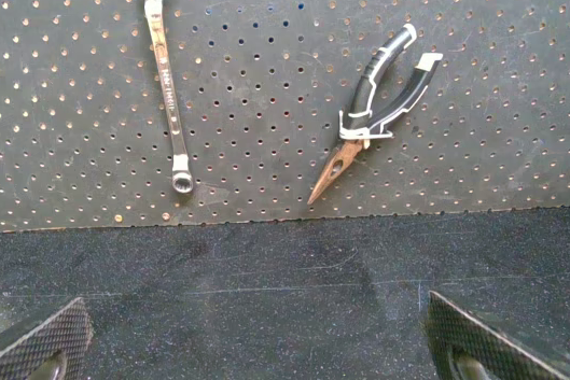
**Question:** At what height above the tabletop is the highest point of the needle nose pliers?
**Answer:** 18.2 centimetres

